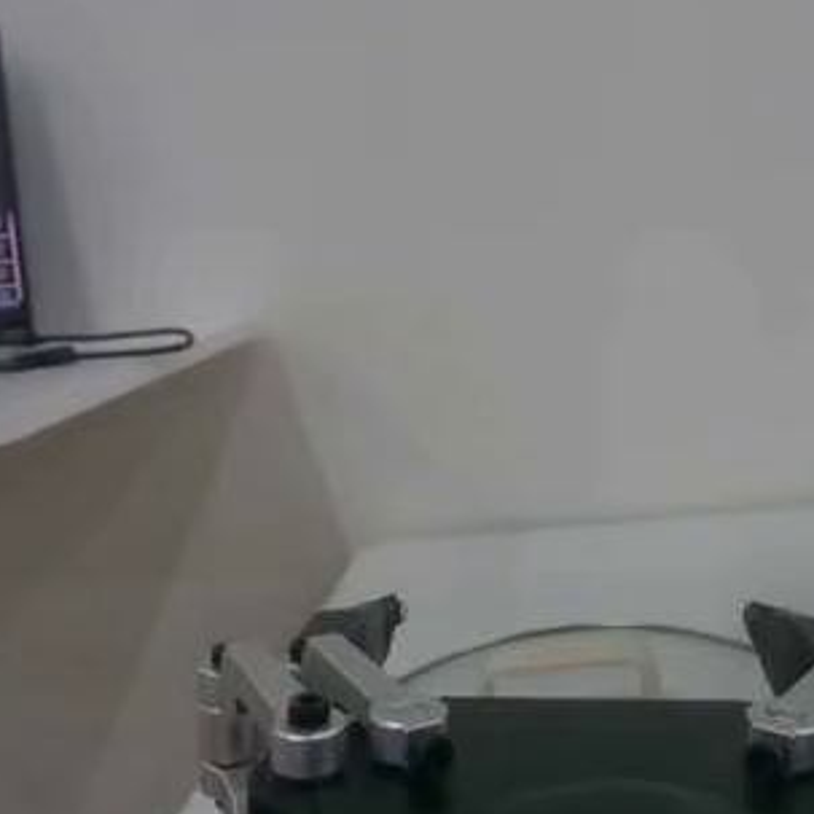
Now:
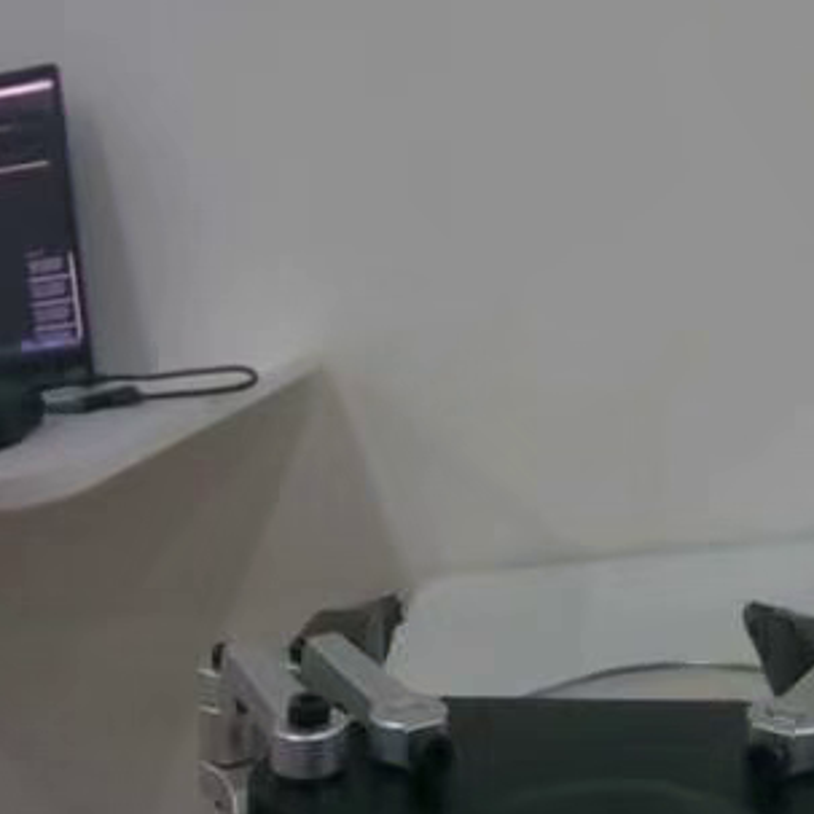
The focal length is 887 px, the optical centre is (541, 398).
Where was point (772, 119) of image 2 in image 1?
[710, 98]
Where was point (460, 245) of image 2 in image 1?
[403, 215]
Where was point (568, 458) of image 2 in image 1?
[506, 427]
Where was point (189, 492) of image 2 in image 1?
[130, 457]
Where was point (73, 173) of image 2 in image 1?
[13, 133]
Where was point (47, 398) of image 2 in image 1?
out of view
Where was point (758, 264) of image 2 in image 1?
[695, 241]
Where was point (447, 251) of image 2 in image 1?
[390, 220]
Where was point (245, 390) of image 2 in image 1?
[182, 351]
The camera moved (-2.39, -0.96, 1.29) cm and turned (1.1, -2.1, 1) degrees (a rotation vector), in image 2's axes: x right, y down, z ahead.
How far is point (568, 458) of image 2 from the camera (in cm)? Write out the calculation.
Match in image 1: (506, 427)
Lens distortion: small
Without the rotation = (506, 427) rotated by (-1.1, 2.1, -1) degrees = (539, 444)
Disparity in x = 539 - 568 = -29 px
Pixels from centre = 539 - 541 = -2 px
Depth = (focal length * move right - pixels from centre * move ahead) / disparity = (887 * (-2.39) - (-2) * 1.29) / (-29) = (-2119.93 - (-2.58)) / (-29) = -2117.35 / (-29) = 73.0 cm
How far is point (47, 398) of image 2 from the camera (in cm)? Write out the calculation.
Match in image 1: out of view, so can't triangulate
Depth by eye: about 58.8 cm
